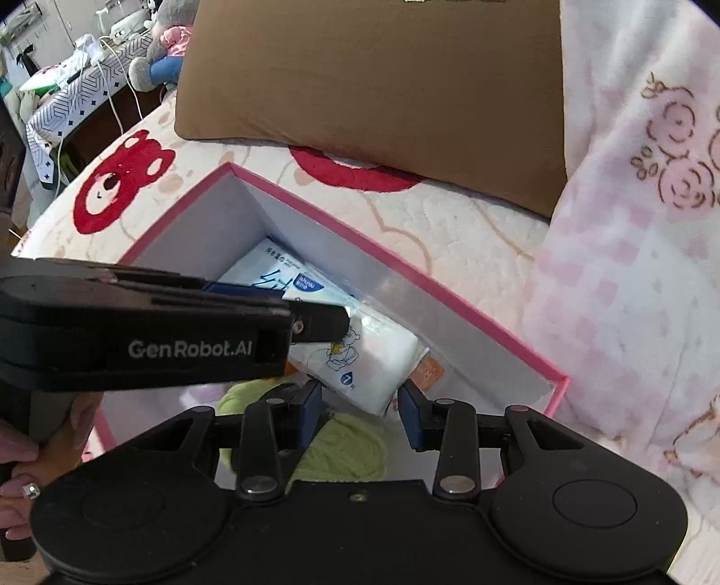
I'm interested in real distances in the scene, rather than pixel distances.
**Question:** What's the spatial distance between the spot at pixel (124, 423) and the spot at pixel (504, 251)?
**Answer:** My estimate is 33.3 centimetres.

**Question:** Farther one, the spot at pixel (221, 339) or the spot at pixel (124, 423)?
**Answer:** The spot at pixel (124, 423) is further away.

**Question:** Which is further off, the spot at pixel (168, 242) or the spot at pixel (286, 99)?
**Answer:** The spot at pixel (286, 99) lies farther out.

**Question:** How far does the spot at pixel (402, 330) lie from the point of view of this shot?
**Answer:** Somewhere near 13.6 centimetres.

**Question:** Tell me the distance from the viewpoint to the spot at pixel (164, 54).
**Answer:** It's 63.4 centimetres away.

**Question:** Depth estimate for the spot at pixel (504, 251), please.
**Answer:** Estimated at 26.6 centimetres.

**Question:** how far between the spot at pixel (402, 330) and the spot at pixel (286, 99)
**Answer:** Somewhere around 31.2 centimetres.

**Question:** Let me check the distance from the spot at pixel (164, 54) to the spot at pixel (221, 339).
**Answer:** approx 107.7 centimetres

